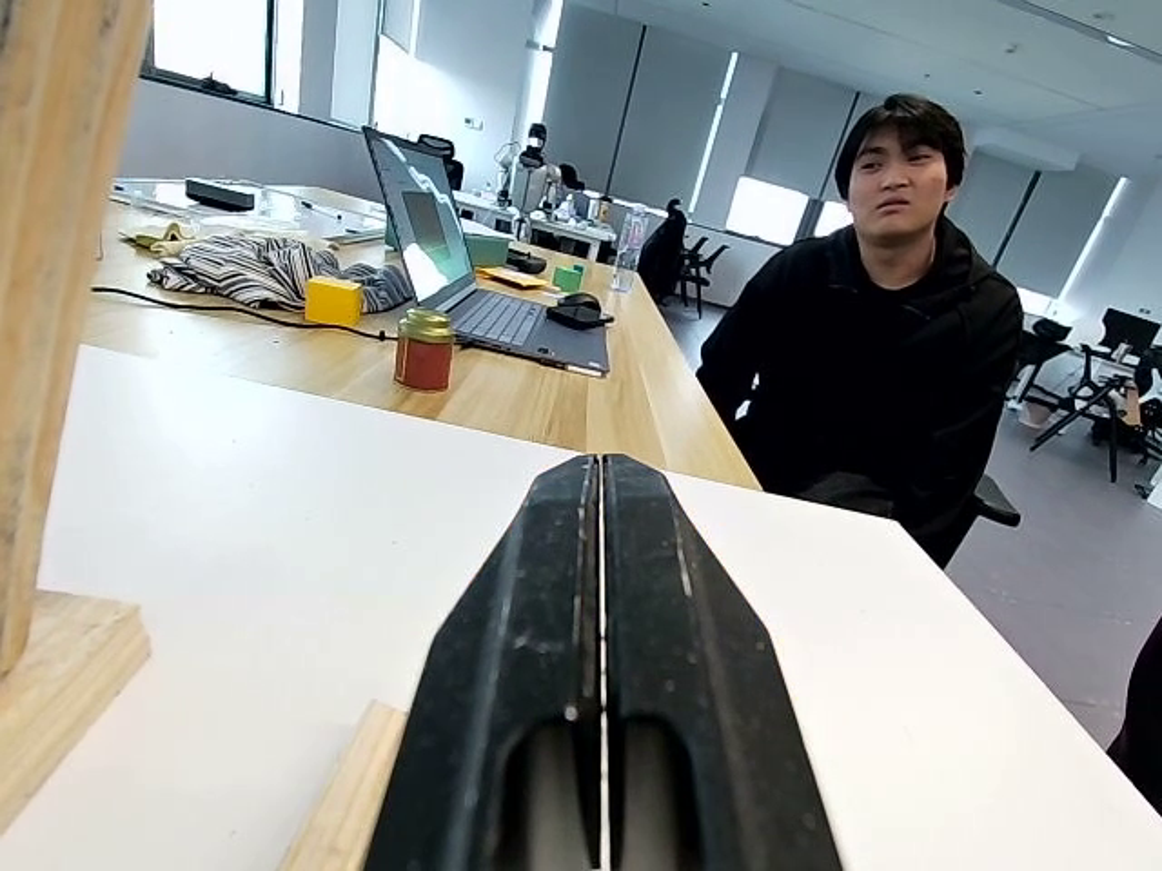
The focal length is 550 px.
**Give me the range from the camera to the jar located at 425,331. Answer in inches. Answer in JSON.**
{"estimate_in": 20.6}

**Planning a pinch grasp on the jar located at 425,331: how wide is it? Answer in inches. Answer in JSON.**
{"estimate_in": 1.9}

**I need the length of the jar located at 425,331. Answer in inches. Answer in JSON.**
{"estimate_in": 2.9}

